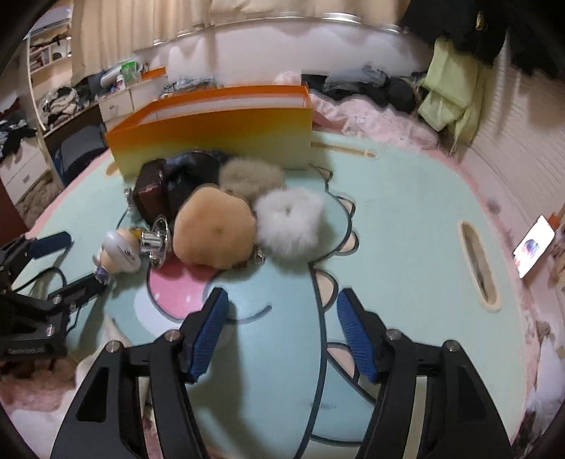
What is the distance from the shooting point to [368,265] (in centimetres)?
13.6

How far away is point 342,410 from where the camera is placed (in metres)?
0.08

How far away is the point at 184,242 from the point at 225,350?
67 millimetres

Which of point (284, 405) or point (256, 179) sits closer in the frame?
point (284, 405)

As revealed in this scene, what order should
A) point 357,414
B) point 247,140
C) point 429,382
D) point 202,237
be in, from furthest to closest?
1. point 247,140
2. point 202,237
3. point 357,414
4. point 429,382

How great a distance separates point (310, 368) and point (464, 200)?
0.25 m

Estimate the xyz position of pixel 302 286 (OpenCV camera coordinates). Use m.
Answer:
(0.013, 0.029, 0.128)

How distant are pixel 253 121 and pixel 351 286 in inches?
5.69

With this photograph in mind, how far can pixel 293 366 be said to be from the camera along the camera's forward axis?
3.83 inches

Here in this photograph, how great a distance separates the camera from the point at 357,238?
152 millimetres

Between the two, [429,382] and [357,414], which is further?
[357,414]

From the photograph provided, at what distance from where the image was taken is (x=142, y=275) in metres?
0.13

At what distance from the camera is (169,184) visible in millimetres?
139

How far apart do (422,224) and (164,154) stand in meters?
0.24

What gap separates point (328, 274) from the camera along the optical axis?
13.3cm

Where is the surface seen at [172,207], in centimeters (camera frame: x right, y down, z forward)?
(-7.5, -2.2, 13.6)

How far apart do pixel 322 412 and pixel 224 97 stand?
327mm

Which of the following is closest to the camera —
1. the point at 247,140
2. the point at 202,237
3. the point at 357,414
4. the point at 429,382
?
the point at 429,382

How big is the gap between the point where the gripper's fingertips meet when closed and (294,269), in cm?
1.9

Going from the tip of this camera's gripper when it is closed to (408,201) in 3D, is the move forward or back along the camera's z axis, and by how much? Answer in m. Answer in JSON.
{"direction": "forward", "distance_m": 0.054}

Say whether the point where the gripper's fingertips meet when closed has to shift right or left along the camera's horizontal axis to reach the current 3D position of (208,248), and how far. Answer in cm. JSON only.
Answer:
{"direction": "left", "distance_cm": 4.4}

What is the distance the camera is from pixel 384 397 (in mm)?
46

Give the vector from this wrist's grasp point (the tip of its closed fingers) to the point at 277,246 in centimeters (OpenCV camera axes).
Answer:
(-0.3, -3.2, 0.2)

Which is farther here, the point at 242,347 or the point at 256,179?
the point at 256,179

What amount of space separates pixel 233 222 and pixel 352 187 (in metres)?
0.12

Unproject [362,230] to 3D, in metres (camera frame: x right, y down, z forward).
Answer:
(0.062, -0.007, 0.158)

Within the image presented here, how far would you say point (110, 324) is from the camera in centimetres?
10.0
